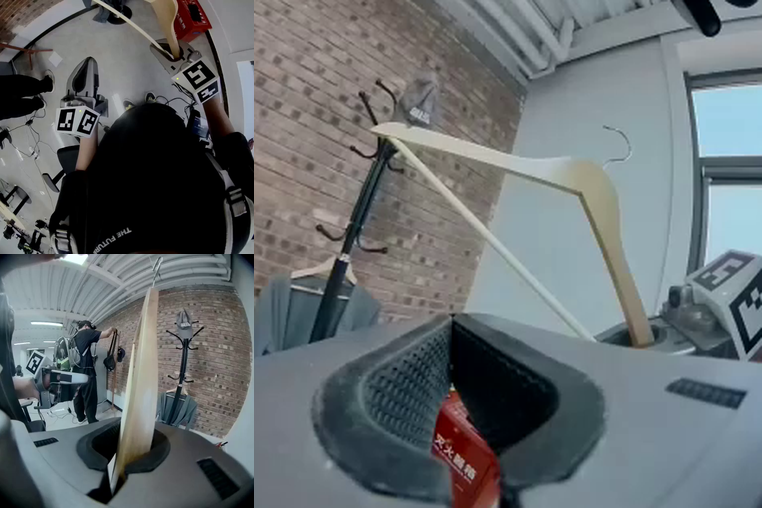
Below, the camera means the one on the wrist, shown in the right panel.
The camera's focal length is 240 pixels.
### I want the depth gap: how far behind the coat rack at <356, 227> is pixel <410, 24>? In centimetres, please. No need to be exact. Reply in plain English.
Depth difference is 15 cm.

### Compared with pixel <340, 158>, is pixel <285, 166> farther from the camera?
No.

### Give me the range from the camera to pixel <458, 285>. In centimetres, please. No need to be exact. Reply in plain English.
I'd estimate 158 cm.

